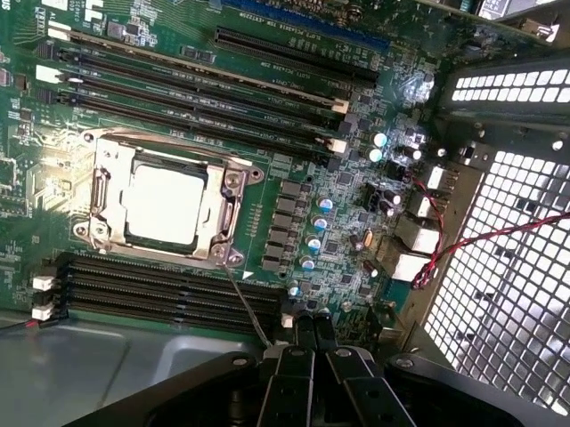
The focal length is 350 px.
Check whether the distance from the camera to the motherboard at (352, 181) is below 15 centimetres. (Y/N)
N
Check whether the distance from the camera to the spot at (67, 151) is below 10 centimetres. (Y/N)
N
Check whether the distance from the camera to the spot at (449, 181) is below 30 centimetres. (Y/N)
Y
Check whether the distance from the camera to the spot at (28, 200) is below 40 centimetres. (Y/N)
Y
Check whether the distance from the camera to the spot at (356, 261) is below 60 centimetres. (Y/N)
Y
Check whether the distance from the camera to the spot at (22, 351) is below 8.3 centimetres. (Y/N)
N
